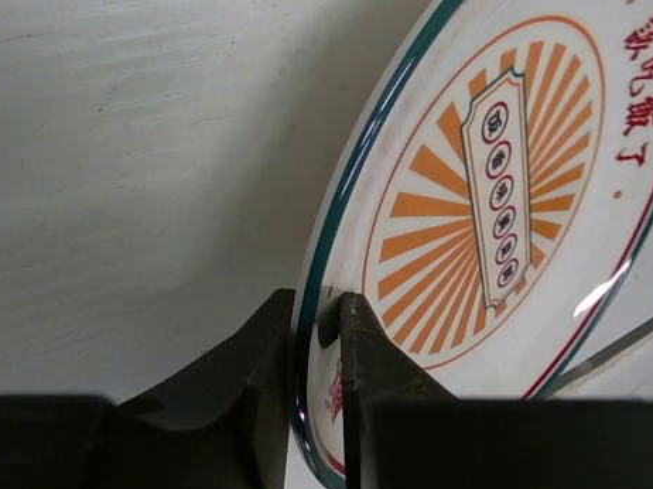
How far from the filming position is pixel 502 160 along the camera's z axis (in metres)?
0.184

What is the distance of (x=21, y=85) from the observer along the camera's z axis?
0.104m

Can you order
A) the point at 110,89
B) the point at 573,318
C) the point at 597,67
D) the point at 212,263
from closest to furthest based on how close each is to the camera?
1. the point at 110,89
2. the point at 212,263
3. the point at 597,67
4. the point at 573,318

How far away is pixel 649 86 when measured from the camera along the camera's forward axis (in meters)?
0.209

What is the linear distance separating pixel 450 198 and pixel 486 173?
17mm

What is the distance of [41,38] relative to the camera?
10.2cm

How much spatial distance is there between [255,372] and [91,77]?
0.219 feet

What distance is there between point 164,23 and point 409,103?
6.2cm

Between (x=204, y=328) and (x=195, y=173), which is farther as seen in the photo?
(x=204, y=328)

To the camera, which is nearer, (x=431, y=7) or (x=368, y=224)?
(x=431, y=7)

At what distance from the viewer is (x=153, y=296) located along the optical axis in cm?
14.2

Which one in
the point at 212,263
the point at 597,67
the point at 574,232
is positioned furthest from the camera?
the point at 574,232

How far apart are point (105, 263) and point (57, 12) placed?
0.055 m

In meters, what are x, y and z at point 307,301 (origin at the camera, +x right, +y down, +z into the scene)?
(-0.004, 0.013, 0.131)

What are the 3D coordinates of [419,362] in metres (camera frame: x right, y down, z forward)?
(0.035, 0.045, 0.210)

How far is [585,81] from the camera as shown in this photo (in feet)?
0.614

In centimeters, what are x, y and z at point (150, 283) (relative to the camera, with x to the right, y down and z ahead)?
(-4.4, 1.0, 14.0)

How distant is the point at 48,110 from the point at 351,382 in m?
0.078

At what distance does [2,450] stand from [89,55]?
3.66 inches

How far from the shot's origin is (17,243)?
0.117 meters

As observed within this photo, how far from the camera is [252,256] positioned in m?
0.153

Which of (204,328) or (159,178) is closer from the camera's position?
(159,178)

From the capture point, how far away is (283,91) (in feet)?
0.437
